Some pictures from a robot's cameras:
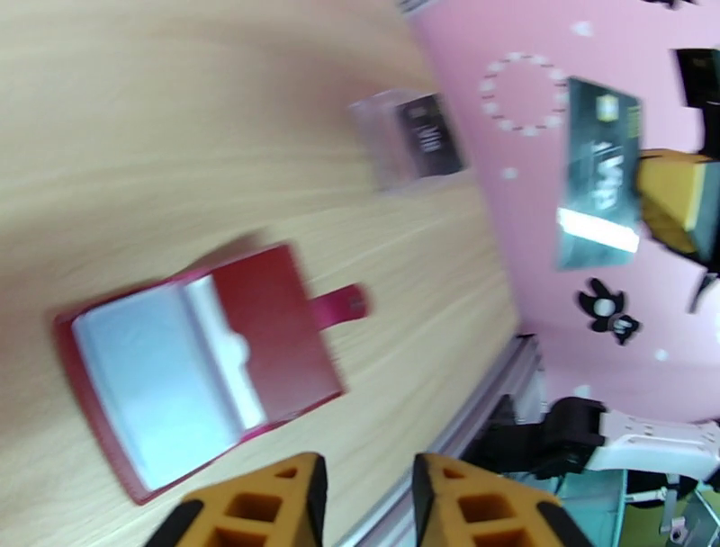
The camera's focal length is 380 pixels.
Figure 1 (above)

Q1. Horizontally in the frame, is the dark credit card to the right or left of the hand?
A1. Right

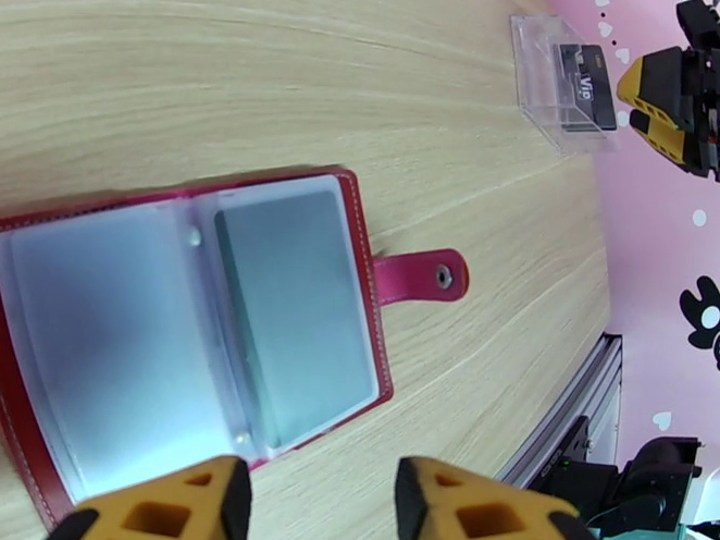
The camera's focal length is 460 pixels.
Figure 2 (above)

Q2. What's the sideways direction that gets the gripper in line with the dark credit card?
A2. Right

